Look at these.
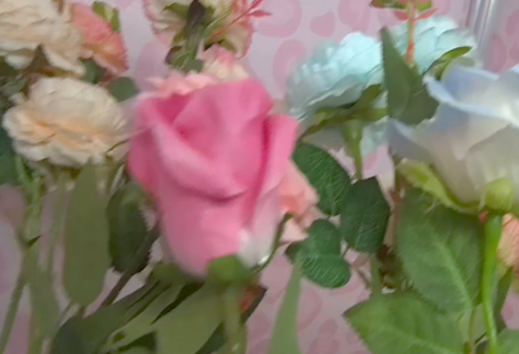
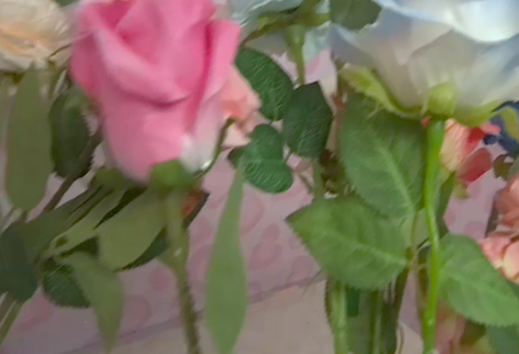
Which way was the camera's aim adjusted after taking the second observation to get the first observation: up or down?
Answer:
up
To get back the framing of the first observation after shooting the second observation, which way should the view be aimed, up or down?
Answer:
up
